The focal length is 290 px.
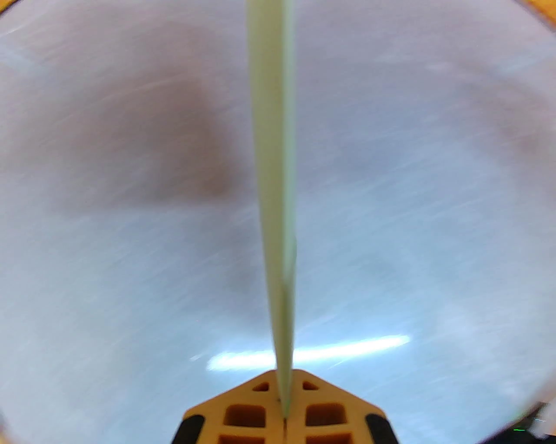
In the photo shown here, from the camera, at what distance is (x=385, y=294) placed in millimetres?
212

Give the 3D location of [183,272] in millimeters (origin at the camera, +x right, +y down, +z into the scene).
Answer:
(-66, 28, 199)

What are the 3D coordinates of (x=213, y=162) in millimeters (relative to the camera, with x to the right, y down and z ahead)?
(-42, -48, 194)

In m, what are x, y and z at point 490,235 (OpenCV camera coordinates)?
(0.200, 0.003, 0.215)

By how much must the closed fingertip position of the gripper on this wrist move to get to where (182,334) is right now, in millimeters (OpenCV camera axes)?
(-65, 31, 110)

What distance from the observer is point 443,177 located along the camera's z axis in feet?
0.678

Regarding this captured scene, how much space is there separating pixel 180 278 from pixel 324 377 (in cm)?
13.9

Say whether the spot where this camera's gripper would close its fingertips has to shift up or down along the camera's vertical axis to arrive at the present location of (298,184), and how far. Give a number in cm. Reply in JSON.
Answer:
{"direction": "up", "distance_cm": 7.9}

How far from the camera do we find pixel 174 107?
18.7 centimetres

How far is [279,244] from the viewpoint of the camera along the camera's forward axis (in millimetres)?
209

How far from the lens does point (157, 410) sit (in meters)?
0.207

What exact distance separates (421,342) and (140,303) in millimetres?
234

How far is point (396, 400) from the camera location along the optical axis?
0.732 ft

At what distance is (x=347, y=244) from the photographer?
206mm

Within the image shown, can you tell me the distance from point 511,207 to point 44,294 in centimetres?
45.0

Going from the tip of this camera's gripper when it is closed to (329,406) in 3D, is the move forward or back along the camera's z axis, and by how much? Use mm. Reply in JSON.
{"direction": "back", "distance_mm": 24}

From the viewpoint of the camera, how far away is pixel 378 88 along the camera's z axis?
0.197 m

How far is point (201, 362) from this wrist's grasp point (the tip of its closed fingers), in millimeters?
137

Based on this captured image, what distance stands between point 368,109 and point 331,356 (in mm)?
193

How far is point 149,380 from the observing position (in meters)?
0.204

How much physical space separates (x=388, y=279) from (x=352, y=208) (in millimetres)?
62

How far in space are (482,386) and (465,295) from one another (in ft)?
0.470
